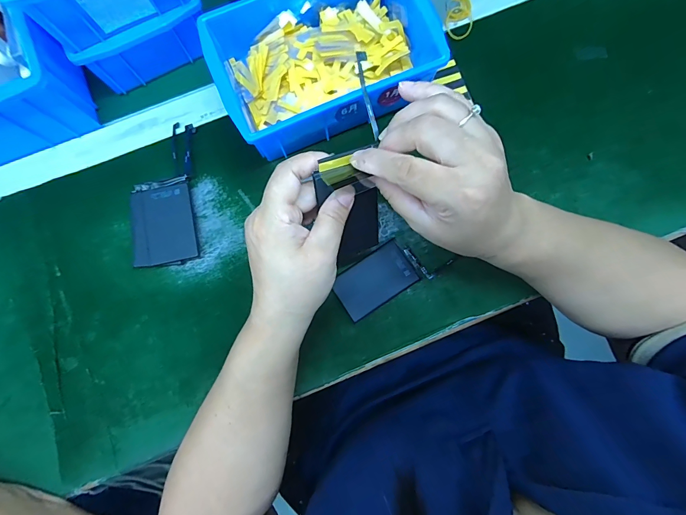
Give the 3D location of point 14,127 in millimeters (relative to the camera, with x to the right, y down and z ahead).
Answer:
(-310, -123, 313)

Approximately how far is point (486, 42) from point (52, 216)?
0.497 meters

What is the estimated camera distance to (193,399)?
0.310 m

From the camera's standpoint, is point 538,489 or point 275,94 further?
point 275,94

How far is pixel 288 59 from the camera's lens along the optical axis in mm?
325

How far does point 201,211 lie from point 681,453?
401mm

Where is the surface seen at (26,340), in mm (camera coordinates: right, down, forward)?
(-307, 80, 321)

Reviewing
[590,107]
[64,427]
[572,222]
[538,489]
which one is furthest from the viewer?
[590,107]

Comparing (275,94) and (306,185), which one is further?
(275,94)

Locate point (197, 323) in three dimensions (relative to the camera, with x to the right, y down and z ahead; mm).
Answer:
(-141, 64, 322)

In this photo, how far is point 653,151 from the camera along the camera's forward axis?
0.353 m

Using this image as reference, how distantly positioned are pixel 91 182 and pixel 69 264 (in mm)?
87

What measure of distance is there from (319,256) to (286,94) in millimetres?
201

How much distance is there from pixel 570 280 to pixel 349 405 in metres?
0.246

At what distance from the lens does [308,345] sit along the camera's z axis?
1.027 ft

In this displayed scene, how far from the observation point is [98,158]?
35.0 centimetres

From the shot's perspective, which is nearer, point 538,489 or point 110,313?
point 538,489

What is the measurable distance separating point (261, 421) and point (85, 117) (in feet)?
1.136

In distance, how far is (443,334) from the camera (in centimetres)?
31.7

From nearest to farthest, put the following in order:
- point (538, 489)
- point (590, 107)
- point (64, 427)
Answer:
point (538, 489) < point (64, 427) < point (590, 107)

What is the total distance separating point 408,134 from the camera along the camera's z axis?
0.635ft

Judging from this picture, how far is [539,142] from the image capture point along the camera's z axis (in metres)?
0.349

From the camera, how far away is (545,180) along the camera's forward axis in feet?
1.126
